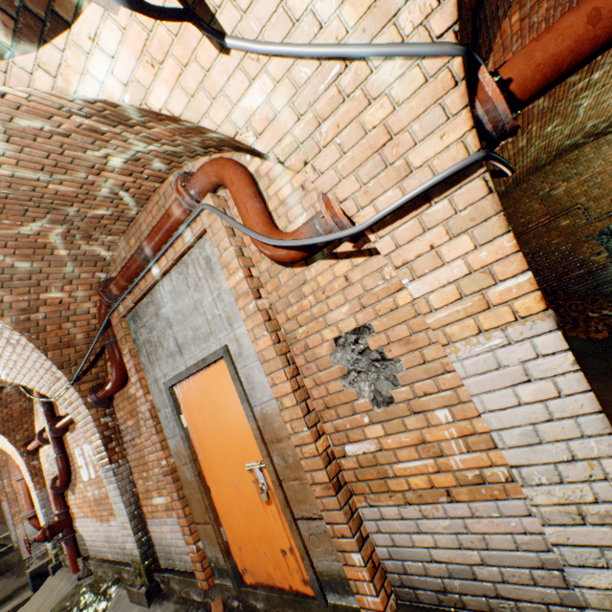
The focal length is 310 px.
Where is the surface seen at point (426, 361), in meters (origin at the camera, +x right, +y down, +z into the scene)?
(0.73, 0.34, 1.84)

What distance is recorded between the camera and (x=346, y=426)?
2229 millimetres

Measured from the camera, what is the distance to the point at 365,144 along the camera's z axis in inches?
59.7

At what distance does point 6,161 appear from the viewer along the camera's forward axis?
2.30 meters

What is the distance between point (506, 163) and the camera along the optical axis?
1.49m

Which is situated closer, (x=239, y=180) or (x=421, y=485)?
(x=421, y=485)

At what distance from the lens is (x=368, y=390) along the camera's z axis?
209 cm

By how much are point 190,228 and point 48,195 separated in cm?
133

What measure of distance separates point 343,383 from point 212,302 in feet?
4.64

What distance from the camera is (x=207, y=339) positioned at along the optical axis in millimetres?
2926

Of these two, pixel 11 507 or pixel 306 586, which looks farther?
pixel 11 507

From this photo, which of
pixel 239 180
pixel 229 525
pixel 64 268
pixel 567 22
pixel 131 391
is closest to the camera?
pixel 567 22

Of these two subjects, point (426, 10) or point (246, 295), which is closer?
point (426, 10)

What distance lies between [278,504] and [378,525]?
90 cm

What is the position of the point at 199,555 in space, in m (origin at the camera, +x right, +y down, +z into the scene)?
(-1.16, 2.72, 3.34)

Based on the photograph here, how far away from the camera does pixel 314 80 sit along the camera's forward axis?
1.46 meters

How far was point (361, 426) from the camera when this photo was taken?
7.07ft

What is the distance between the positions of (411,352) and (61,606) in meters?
7.64

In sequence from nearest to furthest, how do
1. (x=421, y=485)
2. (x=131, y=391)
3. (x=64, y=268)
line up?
(x=421, y=485), (x=64, y=268), (x=131, y=391)

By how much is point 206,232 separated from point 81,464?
5716 mm

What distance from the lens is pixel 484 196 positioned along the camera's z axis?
1.36m

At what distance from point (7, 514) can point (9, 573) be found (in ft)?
5.35

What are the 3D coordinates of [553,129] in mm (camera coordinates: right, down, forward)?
(5200, -3712, 6438)
